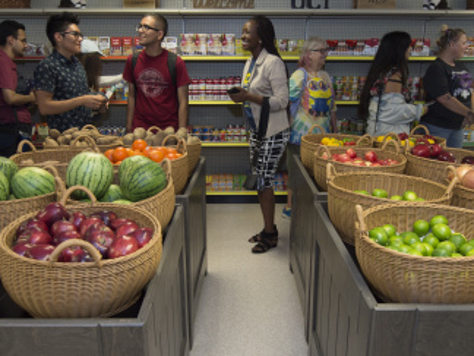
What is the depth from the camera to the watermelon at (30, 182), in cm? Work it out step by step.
Edges: (10, 183), (55, 183)
Physical size across the view ≈ 17.8 cm
Apparent size = 55 - 10 = 45 px
Focal length ≈ 470 px
Depth = focal length · physical size / apparent size = 470 · 17.8 / 45 = 185.9 cm
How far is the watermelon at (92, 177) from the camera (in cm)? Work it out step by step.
Edges: (66, 174), (113, 174)
Physical size across the view ≈ 19.9 cm
Apparent size = 113 - 66 = 47 px
Depth = focal length · physical size / apparent size = 470 · 19.9 / 47 = 199.0 cm
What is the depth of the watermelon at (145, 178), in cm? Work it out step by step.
Edges: (119, 179), (167, 179)
Physical size across the view ≈ 20.4 cm
Apparent size = 167 - 119 = 48 px
Depth = focal length · physical size / apparent size = 470 · 20.4 / 48 = 199.8 cm
